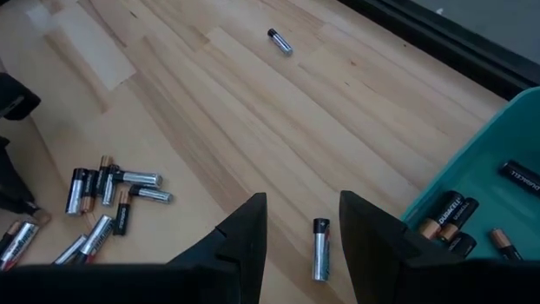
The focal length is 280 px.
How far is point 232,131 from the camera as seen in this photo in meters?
0.299

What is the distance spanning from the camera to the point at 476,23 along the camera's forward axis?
30.8cm

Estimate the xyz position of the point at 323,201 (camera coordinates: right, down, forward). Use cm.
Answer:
(4.8, 4.5, 25.5)

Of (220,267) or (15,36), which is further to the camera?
(15,36)

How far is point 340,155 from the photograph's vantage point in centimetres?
27.1

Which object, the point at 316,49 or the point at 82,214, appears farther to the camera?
the point at 316,49

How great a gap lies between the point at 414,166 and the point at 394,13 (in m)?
0.182

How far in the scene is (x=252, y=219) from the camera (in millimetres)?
80

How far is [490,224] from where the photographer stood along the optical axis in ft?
0.745

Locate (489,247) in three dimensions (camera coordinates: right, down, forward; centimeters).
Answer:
(17.2, 7.5, 22.0)

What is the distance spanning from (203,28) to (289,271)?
1.034ft

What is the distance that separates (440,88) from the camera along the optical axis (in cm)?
28.9

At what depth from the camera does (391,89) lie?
295 millimetres

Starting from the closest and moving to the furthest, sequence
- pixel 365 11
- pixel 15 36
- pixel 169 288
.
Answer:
pixel 169 288 → pixel 365 11 → pixel 15 36

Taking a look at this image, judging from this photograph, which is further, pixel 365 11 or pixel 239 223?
pixel 365 11

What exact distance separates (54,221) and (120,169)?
8.1 cm

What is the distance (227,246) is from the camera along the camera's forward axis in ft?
0.212

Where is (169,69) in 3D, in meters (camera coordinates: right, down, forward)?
(-0.124, -0.101, 0.349)

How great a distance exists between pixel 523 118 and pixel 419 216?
0.340 feet

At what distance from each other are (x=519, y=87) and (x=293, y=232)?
0.816 feet

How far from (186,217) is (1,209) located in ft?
0.680

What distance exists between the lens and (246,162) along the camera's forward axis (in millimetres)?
282

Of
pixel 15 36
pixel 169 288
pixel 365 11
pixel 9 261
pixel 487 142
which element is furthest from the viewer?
pixel 15 36
